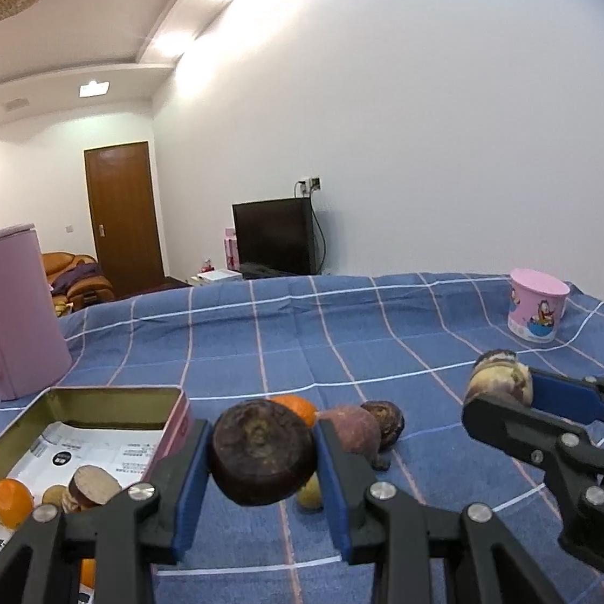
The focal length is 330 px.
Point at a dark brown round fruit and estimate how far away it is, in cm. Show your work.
Location: (263, 452)
Edge pixels: (255, 399), (267, 505)
Apparent span = sqrt((267 - 255)^2 + (505 - 399)^2) = 107 px
Real span: about 3.7 cm
Depth = focal length * real span / apparent span = 330 * 3.7 / 107 = 11.4 cm
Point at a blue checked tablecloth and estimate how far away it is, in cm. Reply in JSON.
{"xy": [272, 333], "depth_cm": 43.2}
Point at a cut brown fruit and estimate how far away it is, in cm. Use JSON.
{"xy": [94, 487], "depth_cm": 16.7}
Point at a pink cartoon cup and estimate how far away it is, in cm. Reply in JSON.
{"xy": [539, 306], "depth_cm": 33.3}
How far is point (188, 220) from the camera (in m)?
3.36
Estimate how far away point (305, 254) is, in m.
1.70
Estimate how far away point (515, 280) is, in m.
0.36
